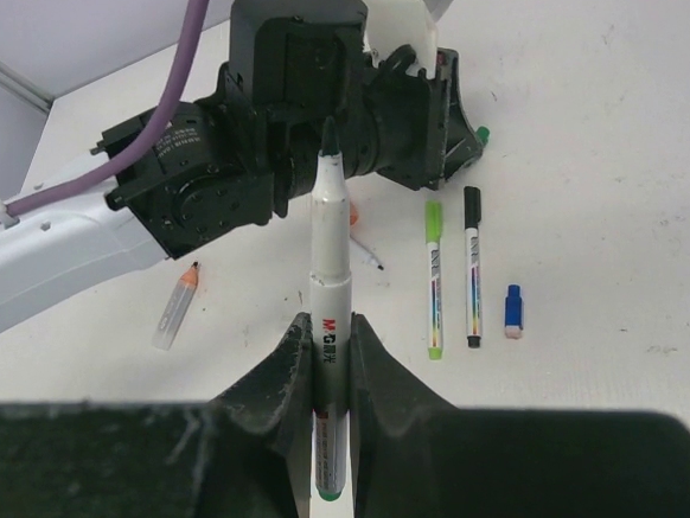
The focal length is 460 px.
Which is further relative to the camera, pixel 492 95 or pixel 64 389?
pixel 64 389

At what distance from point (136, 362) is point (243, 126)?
357mm

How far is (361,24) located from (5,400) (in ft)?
2.16

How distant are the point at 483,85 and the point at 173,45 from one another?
1.810 ft

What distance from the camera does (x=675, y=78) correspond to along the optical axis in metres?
0.37

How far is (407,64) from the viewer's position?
0.31 metres

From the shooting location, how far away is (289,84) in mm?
248

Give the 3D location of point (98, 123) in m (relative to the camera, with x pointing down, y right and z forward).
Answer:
(-0.228, -0.416, 0.773)

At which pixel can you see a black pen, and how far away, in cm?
(472, 267), 37.3 cm

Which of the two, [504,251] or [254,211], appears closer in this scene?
[254,211]

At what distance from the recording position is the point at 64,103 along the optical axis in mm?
866

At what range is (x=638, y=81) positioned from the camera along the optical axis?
382 mm

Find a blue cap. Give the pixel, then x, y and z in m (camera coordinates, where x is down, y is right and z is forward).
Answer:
[513, 311], at (0.039, 0.125, 0.342)

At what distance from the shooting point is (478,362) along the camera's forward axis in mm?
351

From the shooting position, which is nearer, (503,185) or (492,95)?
(503,185)

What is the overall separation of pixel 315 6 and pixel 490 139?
23.7cm

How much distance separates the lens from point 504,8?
475 mm

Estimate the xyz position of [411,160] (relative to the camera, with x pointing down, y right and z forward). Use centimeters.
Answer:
(-7.3, 5.0, 34.5)

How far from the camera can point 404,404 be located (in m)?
0.08

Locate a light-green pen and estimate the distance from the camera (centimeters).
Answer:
[434, 279], 38.4 centimeters

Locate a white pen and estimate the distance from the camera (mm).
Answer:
(331, 237), 98 mm
